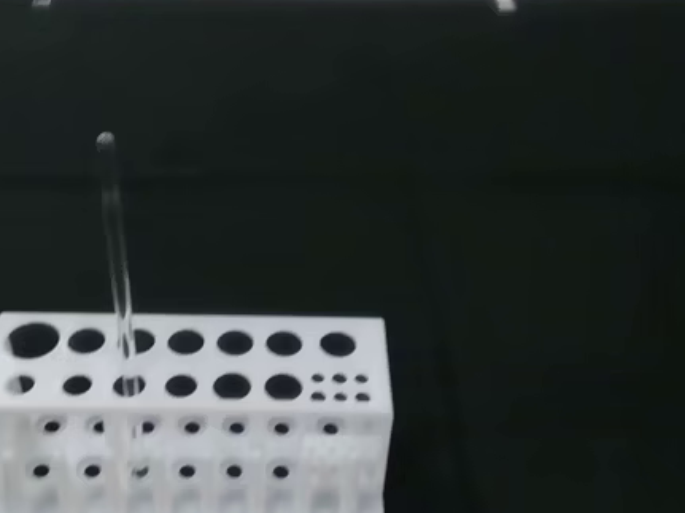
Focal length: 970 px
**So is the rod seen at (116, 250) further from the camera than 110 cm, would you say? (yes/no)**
No

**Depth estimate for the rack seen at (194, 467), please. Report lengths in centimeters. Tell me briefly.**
59.6 cm from the camera.

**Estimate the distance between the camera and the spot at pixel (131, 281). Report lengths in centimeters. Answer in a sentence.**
It's 71.6 cm away.

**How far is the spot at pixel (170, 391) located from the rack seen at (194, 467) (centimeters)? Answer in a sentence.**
It's about 6.5 cm.

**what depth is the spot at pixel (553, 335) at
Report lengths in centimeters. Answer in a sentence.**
It's roughly 70.6 cm from the lens.

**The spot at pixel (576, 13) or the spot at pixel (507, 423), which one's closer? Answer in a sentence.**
It's the spot at pixel (507, 423).

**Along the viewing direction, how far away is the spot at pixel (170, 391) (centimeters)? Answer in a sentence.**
Its depth is about 55.6 cm.

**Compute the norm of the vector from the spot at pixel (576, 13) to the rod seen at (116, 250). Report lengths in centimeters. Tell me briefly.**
Somewhere around 72.2 cm.

